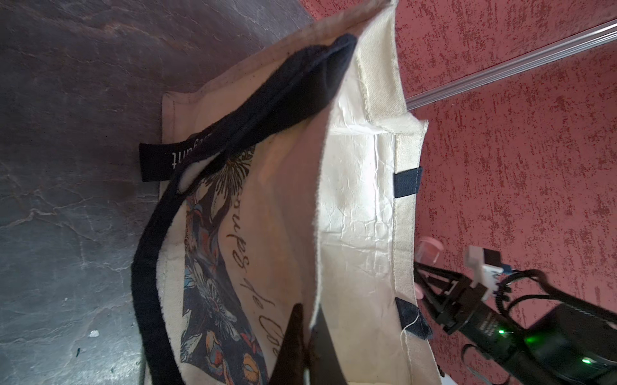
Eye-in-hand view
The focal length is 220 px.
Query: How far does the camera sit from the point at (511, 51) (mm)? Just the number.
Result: 629
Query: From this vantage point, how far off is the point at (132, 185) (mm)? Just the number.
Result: 224
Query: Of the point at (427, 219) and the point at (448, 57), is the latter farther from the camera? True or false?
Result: false
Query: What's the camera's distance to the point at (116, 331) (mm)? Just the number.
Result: 204
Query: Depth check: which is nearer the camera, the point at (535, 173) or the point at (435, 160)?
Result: point at (535, 173)
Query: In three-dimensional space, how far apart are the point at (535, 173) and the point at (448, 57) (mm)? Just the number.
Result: 404
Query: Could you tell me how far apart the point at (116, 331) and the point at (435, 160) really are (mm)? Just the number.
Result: 910
